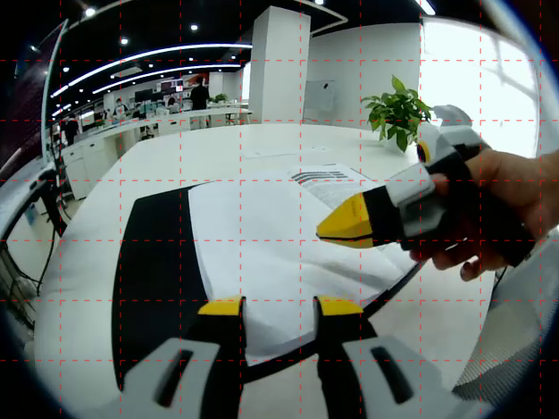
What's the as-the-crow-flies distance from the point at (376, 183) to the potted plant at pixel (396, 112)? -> 0.56 m
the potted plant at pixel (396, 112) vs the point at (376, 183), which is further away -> the potted plant at pixel (396, 112)
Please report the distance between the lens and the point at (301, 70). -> 2.35 m
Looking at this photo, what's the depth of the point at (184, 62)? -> 4.24 m
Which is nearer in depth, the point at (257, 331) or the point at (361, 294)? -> the point at (257, 331)
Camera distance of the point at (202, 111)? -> 2.43 m
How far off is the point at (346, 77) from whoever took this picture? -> 2.47 m
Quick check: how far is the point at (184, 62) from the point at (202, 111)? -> 4.40 m
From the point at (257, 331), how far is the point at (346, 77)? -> 3.52 m
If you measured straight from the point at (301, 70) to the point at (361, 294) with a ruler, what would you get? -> 3.17 m
